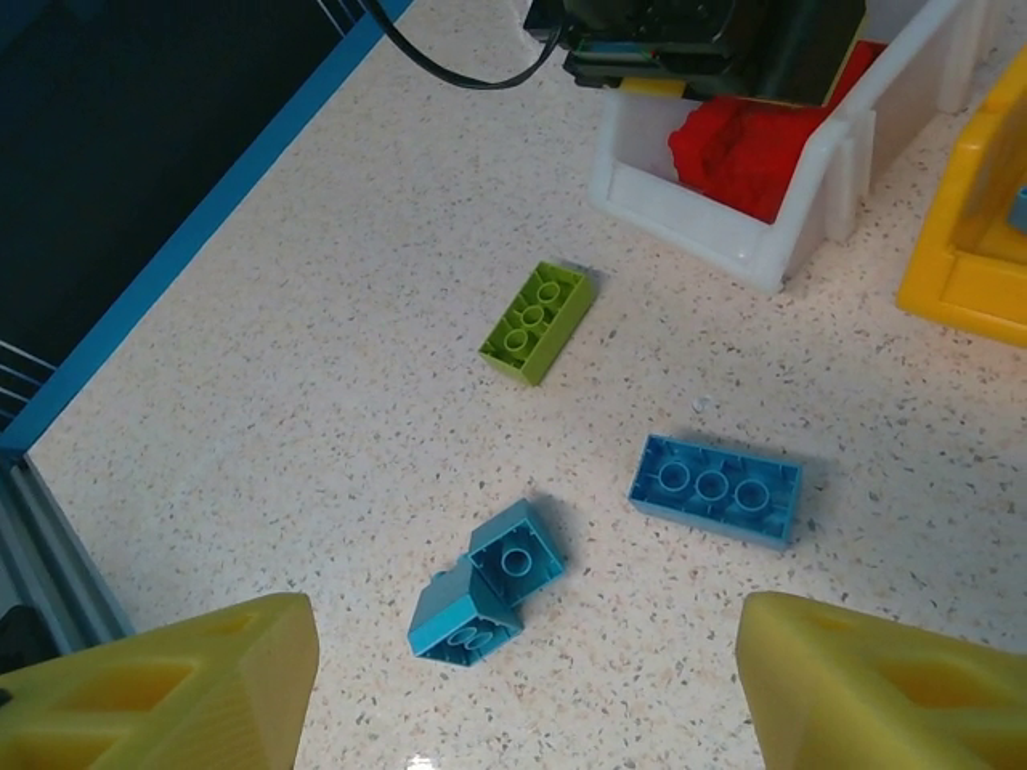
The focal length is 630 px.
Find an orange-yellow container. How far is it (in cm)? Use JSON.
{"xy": [965, 281], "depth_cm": 23.4}
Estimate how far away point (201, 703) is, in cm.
6.2
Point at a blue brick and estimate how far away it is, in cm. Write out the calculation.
Position in the image: (703, 488)
Opposite edges: (637, 474), (795, 509)
Size in the image = √((795 - 637)² + (509 - 474)²) = 162 px
Real size ≈ 6.4 cm
Depth = focal length × real size / size in the image = 630 × 6.4 / 162 = 24.9 cm
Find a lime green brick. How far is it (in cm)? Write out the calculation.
Position in the image: (551, 305)
Opposite edges: (512, 302), (567, 339)
Size in the image = √((567 - 512)² + (339 - 302)²) = 66 px
Real size ≈ 3.8 cm
Depth = focal length × real size / size in the image = 630 × 3.8 / 66 = 36.3 cm
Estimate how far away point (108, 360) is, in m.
0.54
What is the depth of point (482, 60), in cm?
50.5
